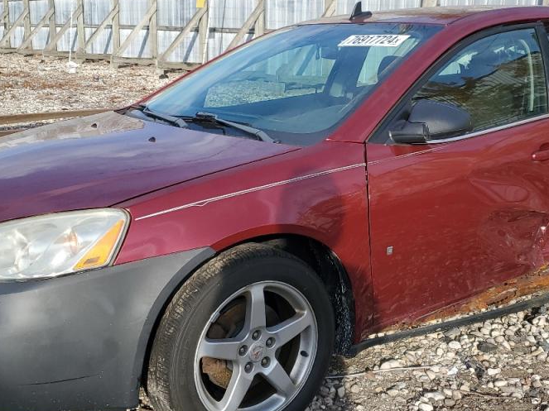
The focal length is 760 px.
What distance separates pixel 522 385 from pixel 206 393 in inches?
57.9

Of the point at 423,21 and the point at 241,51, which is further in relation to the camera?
the point at 241,51

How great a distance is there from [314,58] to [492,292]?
1.40 meters

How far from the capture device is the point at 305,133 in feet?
10.1

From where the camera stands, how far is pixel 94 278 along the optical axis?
2465 millimetres

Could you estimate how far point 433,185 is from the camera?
121 inches

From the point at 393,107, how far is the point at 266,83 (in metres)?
0.86

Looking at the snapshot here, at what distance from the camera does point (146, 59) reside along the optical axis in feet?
71.2

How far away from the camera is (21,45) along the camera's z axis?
2984cm

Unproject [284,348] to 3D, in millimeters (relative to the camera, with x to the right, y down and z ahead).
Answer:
(41, 563, 2975)

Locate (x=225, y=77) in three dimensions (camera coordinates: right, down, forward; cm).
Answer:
(-25, -66, 396)

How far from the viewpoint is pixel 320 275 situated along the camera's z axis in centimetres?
302

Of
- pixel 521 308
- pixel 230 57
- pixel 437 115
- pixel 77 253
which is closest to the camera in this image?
pixel 77 253

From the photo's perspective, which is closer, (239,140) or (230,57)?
(239,140)

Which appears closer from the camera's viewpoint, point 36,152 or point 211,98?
point 36,152

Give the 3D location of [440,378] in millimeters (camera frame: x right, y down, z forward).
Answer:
(756, 786, 3390)

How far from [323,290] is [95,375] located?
884mm

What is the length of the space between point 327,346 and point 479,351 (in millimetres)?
1056

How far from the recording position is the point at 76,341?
8.13ft

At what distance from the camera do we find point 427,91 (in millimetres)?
3203

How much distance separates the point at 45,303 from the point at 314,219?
97 cm

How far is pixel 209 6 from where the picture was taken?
19322 mm

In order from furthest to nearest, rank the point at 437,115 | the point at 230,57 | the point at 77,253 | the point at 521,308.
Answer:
the point at 230,57 → the point at 521,308 → the point at 437,115 → the point at 77,253
